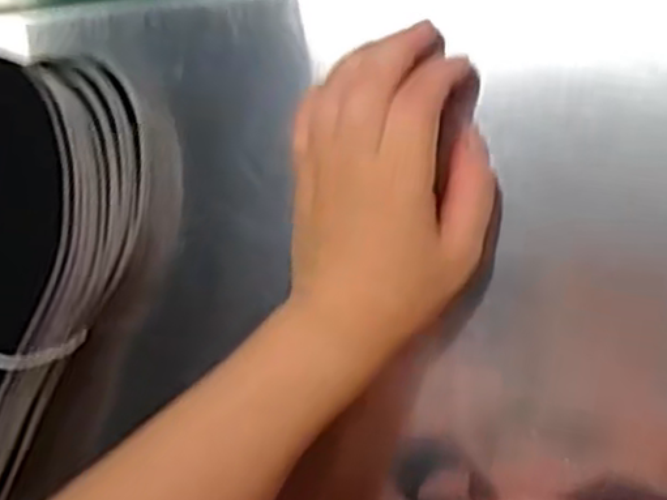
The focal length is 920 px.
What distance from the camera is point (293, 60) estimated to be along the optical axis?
1.317 ft

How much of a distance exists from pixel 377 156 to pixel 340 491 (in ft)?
0.724

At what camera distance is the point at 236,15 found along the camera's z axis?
0.407 meters

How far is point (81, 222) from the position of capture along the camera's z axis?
39.3 centimetres

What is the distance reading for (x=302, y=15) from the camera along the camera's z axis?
1.307ft

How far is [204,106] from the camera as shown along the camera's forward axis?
0.418 meters

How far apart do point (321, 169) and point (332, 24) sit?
0.072 metres

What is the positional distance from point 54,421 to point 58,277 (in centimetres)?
9.7

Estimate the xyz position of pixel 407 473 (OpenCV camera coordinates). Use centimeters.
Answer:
(3.5, 9.9, 41.8)

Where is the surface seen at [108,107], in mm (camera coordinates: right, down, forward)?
(-92, -61, 409)

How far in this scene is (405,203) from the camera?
13.67 inches

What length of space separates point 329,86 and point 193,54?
0.261 ft

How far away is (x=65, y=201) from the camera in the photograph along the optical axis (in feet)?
1.256

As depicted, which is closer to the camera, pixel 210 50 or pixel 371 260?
pixel 371 260

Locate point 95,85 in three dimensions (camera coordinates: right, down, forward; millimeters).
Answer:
(-96, -70, 407)

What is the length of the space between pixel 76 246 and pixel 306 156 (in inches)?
3.91

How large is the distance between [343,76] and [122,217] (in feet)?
0.387

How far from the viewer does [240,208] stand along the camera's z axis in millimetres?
419

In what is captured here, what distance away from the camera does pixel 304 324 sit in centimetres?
35.3

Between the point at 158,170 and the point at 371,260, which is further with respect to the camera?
the point at 158,170
